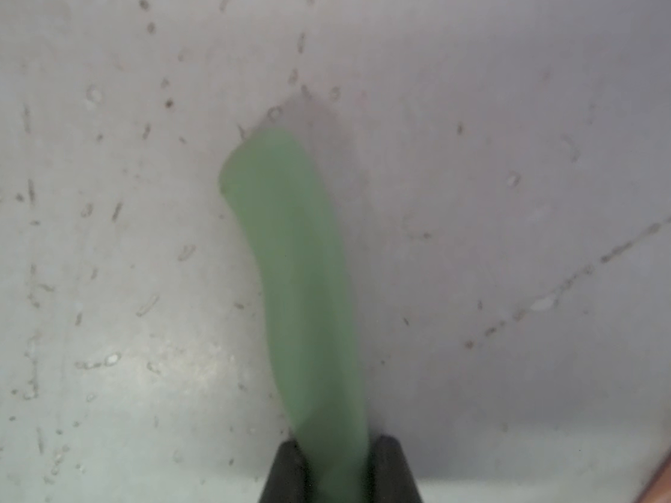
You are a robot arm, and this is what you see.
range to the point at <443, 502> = 10.4 centimeters
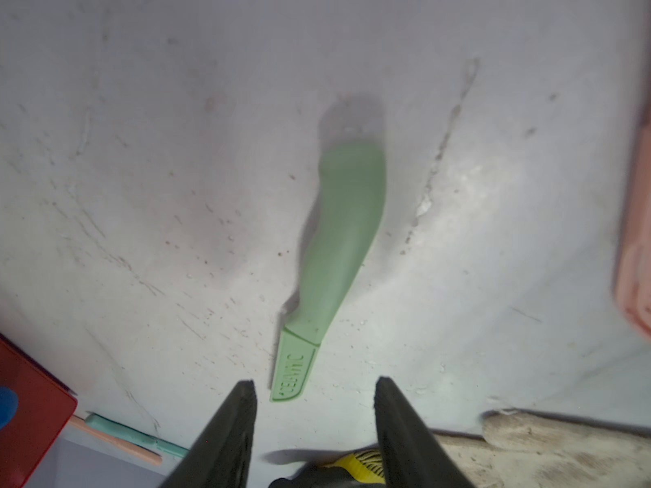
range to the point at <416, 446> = 6.7 centimeters
